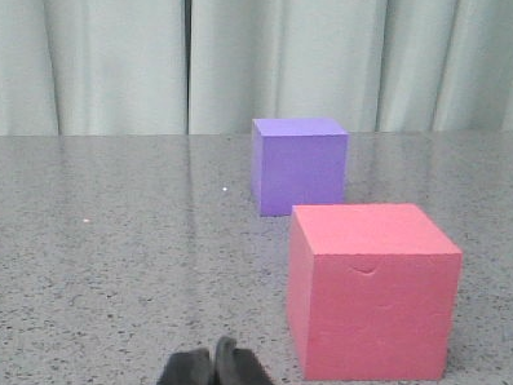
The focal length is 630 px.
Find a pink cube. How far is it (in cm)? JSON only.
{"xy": [374, 268], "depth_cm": 25.1}
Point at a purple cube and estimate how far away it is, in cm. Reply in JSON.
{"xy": [300, 154], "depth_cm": 44.5}
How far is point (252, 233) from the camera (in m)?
0.43
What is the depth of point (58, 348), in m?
0.30
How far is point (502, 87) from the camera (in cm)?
71.6
